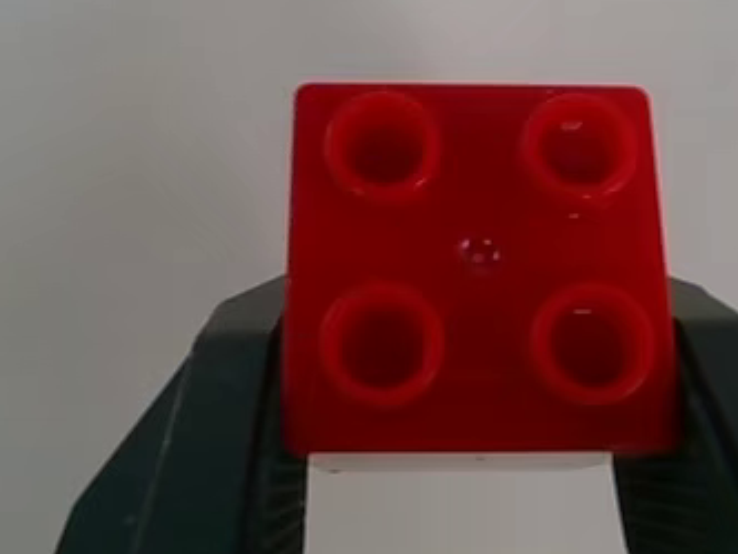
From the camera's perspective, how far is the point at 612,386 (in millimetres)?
70

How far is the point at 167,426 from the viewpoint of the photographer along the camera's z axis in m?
0.07

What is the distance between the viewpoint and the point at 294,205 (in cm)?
7.7

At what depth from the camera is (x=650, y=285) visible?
0.07m

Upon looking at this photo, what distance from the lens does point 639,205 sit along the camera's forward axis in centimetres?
7.4

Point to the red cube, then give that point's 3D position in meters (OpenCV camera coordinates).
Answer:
(479,268), at (0.009, -0.001, 0.073)

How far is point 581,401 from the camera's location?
0.229ft

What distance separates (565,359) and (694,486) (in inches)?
0.55

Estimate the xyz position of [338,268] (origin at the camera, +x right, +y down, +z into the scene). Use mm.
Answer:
(-3, -1, 74)

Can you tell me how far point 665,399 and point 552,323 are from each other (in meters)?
0.01

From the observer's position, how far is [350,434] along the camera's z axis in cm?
7.1

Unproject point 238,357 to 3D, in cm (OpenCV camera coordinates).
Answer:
(-1.1, 0.7, 7.4)

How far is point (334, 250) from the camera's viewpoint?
0.07 m
